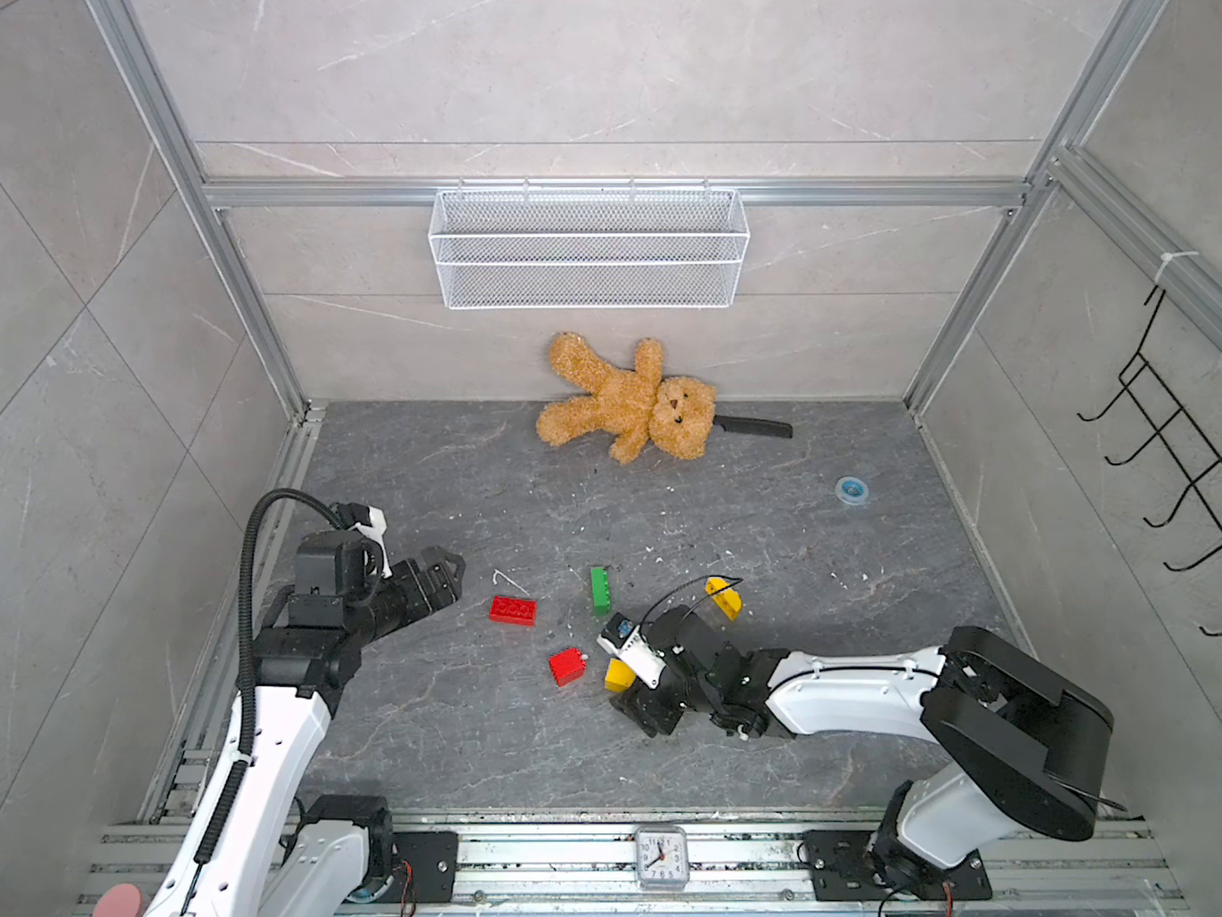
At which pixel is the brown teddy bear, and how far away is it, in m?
(639, 405), 1.134 m
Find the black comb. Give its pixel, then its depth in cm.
(759, 427), 119.6 cm
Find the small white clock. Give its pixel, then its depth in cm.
(663, 855), 74.7 cm
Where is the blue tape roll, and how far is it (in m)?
(851, 491), 1.103 m
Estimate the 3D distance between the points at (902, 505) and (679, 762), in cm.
58.6
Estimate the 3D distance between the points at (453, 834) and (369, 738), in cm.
16.5
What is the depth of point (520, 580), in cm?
99.4
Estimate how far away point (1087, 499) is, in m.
0.882
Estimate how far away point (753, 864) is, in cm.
76.3
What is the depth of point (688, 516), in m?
1.075
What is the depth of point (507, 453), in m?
1.160
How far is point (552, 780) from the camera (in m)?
0.818
